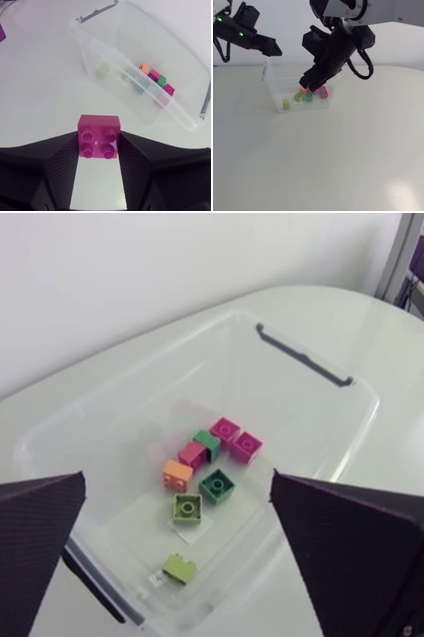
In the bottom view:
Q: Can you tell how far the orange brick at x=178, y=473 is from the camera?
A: 35 cm
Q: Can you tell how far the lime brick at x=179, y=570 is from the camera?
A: 29 cm
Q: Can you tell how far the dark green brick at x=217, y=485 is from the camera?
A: 37 cm
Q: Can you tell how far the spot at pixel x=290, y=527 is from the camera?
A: 10 cm
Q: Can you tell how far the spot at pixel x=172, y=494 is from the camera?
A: 37 cm
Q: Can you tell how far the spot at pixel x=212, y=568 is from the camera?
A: 32 cm
